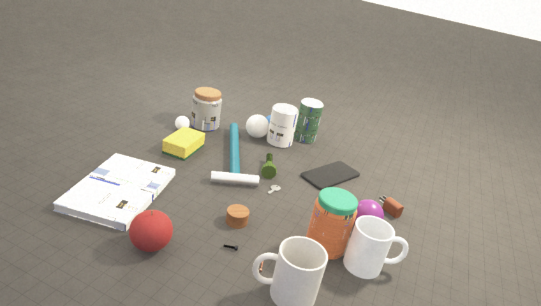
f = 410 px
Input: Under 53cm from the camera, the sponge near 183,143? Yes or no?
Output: No.
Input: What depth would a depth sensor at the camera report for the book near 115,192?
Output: The book near 115,192 sits about 82.8cm away.
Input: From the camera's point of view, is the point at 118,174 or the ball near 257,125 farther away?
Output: Probably the ball near 257,125.
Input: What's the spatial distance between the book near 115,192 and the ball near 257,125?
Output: About 45.1cm apart.
